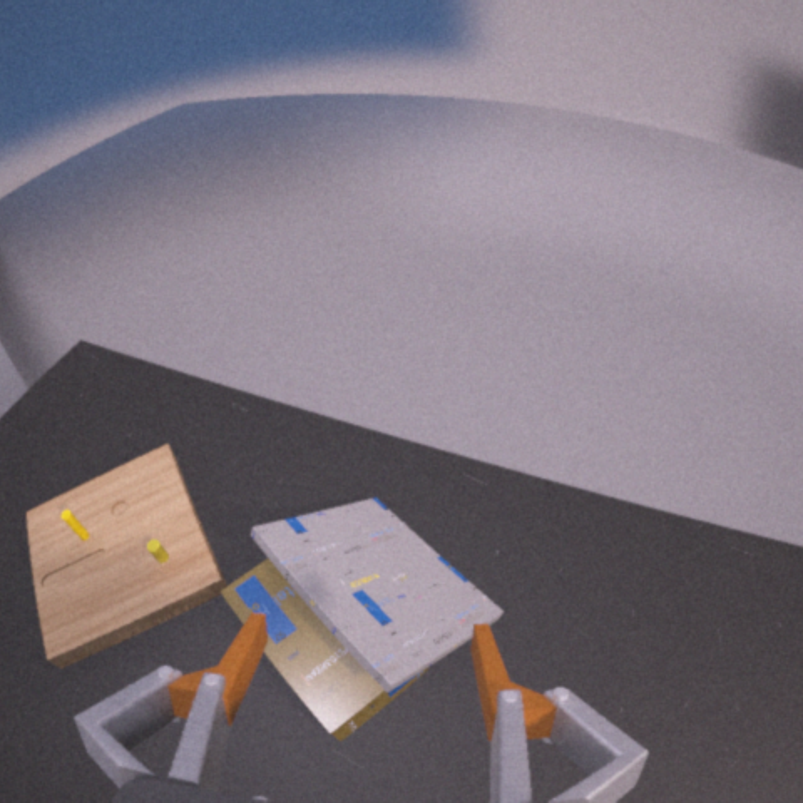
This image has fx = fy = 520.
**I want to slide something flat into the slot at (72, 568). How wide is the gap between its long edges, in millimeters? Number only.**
12

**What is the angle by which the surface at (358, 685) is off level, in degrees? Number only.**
0

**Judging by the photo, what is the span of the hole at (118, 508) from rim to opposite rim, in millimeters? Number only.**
15

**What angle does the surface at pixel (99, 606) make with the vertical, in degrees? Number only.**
90

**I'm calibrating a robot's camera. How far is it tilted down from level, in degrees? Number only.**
45

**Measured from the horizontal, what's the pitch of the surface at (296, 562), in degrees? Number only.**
31

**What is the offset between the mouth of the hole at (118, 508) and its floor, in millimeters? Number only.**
4

